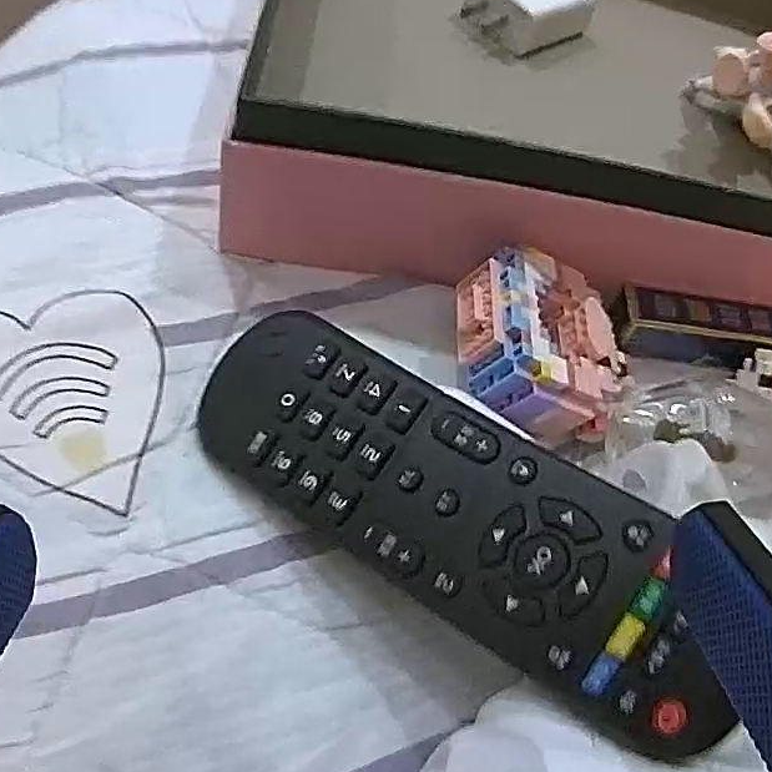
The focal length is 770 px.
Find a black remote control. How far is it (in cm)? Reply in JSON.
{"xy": [548, 561], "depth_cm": 14.6}
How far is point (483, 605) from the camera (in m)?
0.148
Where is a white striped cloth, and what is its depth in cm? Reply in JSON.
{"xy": [180, 770], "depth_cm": 14.4}
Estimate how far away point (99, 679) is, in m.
0.154
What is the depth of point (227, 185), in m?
0.214
